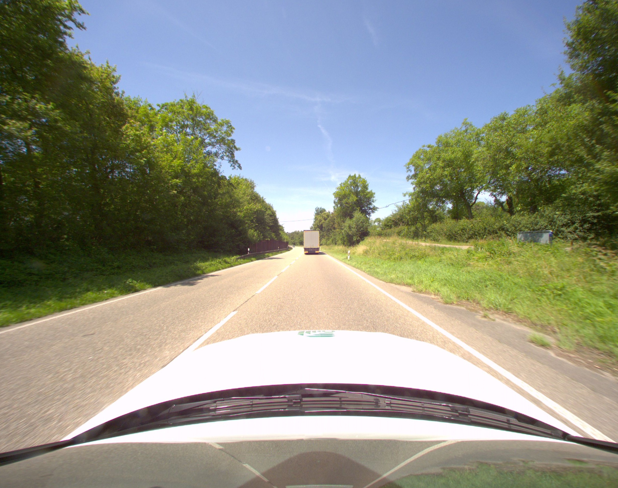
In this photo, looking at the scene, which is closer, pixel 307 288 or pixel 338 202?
pixel 307 288

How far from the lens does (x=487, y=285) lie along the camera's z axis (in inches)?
253

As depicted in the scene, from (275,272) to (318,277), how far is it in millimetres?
3175

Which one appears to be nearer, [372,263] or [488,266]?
[488,266]

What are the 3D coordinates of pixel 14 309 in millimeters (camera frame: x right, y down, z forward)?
(-6772, 1503, 5240)

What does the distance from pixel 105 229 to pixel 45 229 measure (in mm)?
2106

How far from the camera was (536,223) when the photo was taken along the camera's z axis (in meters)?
17.2

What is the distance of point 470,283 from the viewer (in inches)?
263

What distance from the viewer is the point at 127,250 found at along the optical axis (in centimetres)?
1336

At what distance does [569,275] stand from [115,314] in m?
10.7

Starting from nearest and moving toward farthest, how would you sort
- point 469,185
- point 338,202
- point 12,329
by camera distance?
point 12,329
point 469,185
point 338,202

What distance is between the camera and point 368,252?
81.8 feet

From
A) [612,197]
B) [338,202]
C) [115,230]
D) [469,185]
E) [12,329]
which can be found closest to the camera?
[12,329]

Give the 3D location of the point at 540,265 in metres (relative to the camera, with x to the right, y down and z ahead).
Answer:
(6.47, 0.65, 6.59)

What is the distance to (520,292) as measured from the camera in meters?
5.76

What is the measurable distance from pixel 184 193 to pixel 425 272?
20317 mm

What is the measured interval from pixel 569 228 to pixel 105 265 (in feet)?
93.9

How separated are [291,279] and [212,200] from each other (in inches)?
673

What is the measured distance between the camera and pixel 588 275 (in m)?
5.89

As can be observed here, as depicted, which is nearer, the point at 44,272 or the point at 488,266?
the point at 488,266

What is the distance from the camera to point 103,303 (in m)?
6.49

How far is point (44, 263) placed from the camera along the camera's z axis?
8.66m

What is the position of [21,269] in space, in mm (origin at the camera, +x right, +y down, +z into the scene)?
(-9900, 905, 7831)
